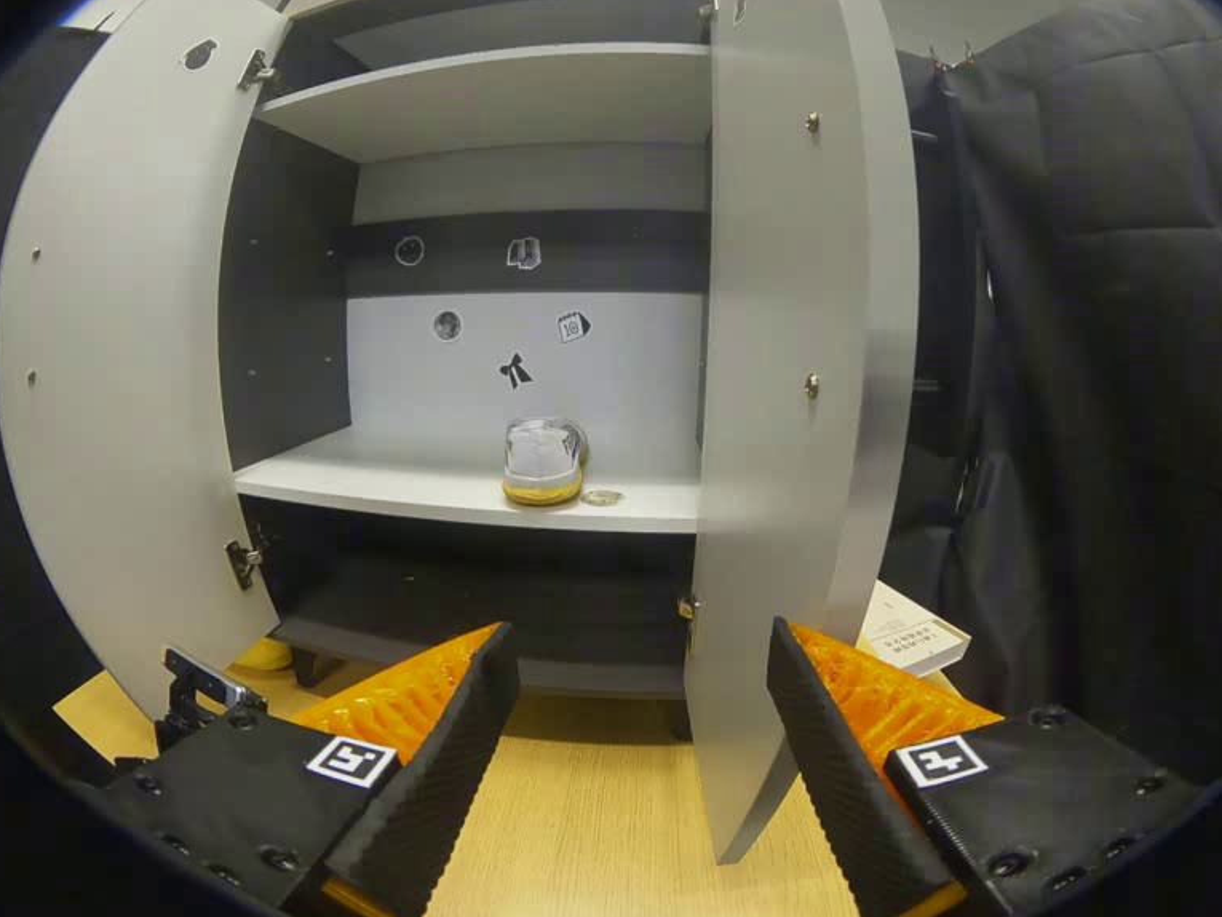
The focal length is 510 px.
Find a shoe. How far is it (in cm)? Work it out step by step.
Location: (548, 443)
Opposite edges: (505, 462), (583, 462)
Size in pixels = 583 − 505 = 78 px
Real size ≈ 6.6 cm
Depth = focal length × real size ÷ size in pixels = 510 × 6.6 ÷ 78 = 43.2 cm
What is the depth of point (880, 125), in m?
0.100
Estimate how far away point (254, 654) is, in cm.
41.7
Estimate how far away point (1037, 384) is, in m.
0.706
